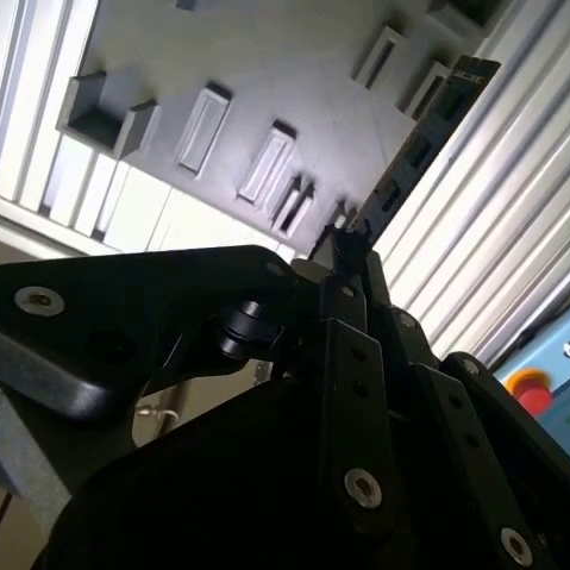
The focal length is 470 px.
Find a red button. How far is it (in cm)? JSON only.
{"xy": [531, 393], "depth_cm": 36.9}
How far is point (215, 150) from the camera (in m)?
0.315
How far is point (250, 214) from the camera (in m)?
0.336
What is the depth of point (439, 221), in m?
0.353
